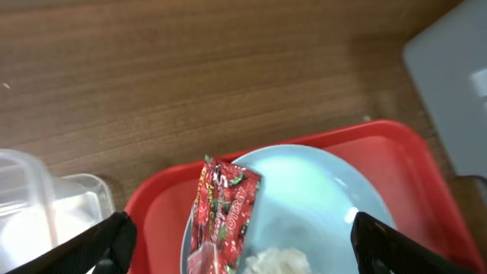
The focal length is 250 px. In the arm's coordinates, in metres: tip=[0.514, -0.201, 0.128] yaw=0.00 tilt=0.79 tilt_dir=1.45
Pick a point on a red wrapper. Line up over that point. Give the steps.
Red wrapper: pixel (224, 205)
Where the gripper would land: (226, 222)
Gap right in the picture ≈ -0.001 m
Gap up in the picture ≈ 0.013 m
Picture right, in the arm's axes = (cos(yaw), sin(yaw)) = (cos(0.00), sin(0.00)) = (1.000, 0.000)
Picture up, in the arm's axes = (-sin(yaw), cos(yaw)) = (0.000, 1.000)
Move = gap right * picture right + gap up * picture up = -0.001 * (1.000, 0.000) + 0.013 * (0.000, 1.000) = (-0.001, 0.013) m
Goal = tip + move = (0.514, -0.201) + (-0.001, 0.013) = (0.513, -0.188) m
Distance to move = sqrt((-0.001)^2 + 0.013^2) = 0.013 m
Lined up to begin with (within 0.02 m)? 0.013 < 0.02, so yes
